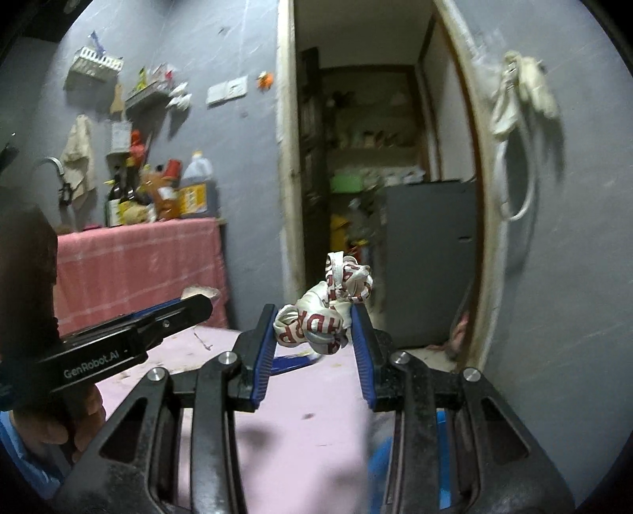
Operator: What depth would a depth sensor at the camera report for point (398, 196)? [inches] Number only.
Robot: 40.0
Operator: Is the crumpled red-lettered wrapper at (320, 316) more remote from the camera than point (158, 226)? (Y/N)
Robot: N
Operator: What's the depth to point (440, 82)? [inches] Number only.
Robot: 46.6
Operator: Is it the case that point (219, 359) is closer to the camera than point (392, 157)? (Y/N)
Robot: Y
